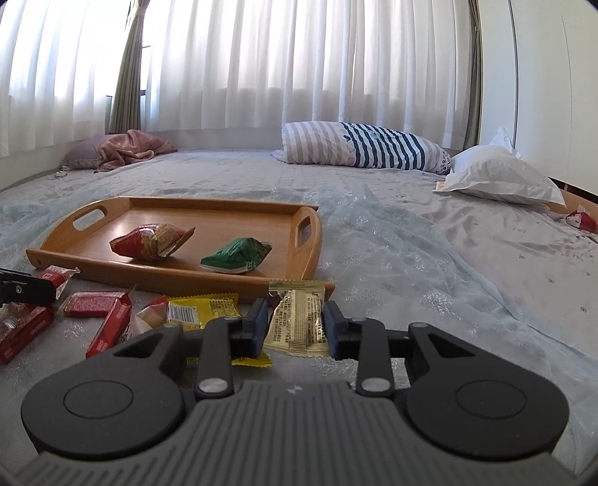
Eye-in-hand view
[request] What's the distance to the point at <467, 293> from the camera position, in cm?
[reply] 25.6 cm
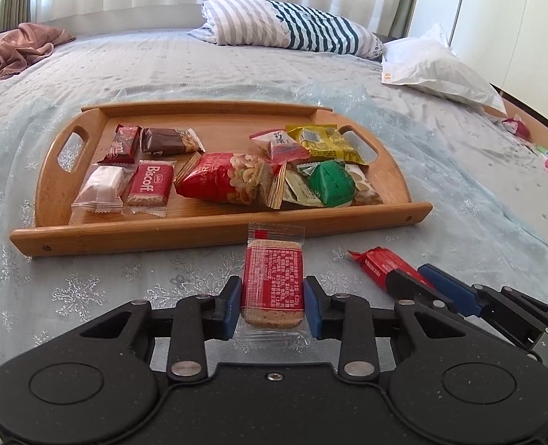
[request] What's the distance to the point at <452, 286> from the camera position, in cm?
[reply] 16.5 cm
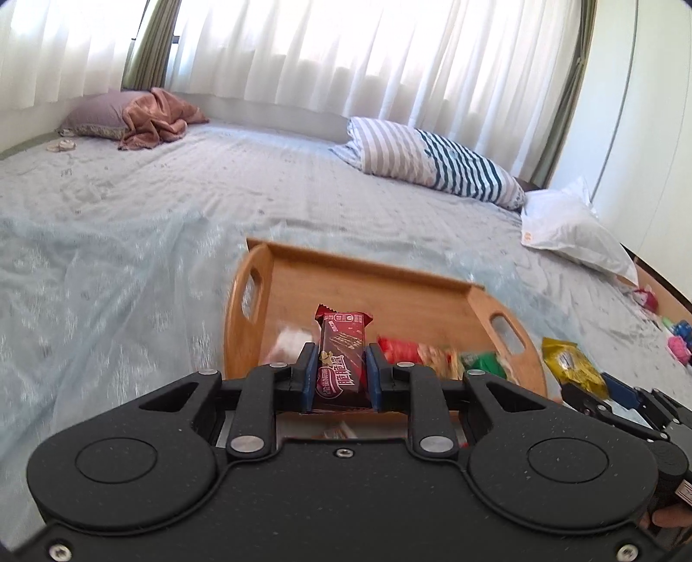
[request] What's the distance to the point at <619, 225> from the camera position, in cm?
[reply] 106.3 cm
